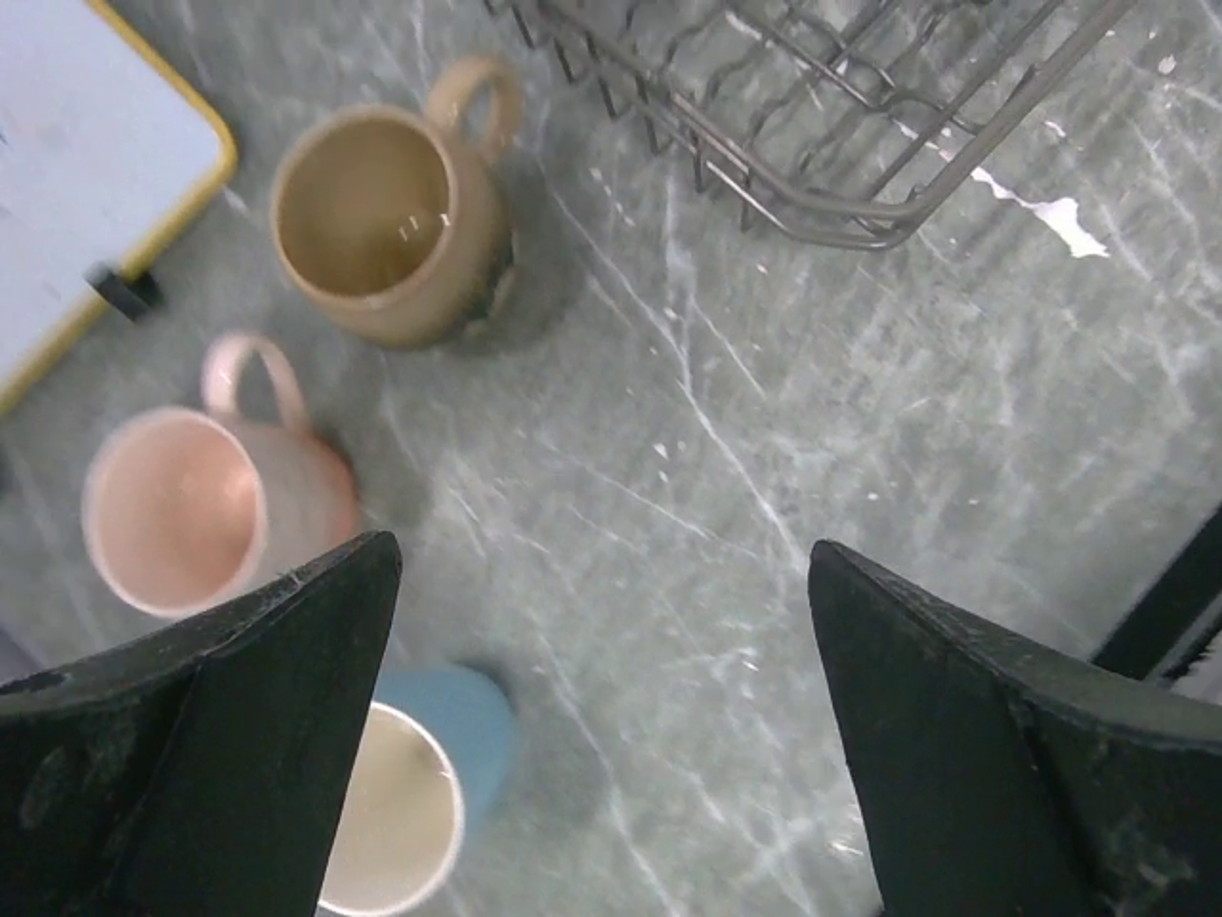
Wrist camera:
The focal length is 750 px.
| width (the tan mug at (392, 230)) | 9.7cm |
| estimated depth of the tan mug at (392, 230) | 37.3cm |
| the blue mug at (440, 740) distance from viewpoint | 27.9cm |
